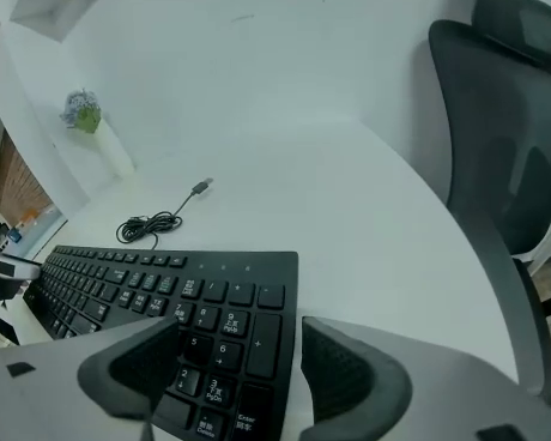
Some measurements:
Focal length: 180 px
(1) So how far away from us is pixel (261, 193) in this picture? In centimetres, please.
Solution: ~21.6 centimetres.
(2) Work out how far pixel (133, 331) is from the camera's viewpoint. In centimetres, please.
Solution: ~6.2 centimetres.
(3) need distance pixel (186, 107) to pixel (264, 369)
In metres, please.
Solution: ~0.545 metres.
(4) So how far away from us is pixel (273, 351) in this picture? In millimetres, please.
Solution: ~90 millimetres.
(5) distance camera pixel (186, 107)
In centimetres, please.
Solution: ~39.6 centimetres.
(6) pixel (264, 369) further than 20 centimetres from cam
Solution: No.
